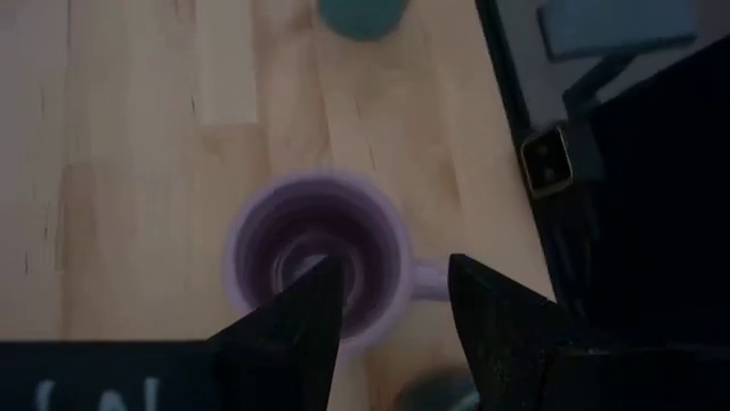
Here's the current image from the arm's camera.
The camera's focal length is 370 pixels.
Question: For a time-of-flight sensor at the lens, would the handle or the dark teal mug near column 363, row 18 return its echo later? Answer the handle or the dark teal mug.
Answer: the dark teal mug

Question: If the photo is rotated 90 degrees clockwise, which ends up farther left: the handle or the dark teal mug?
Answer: the handle

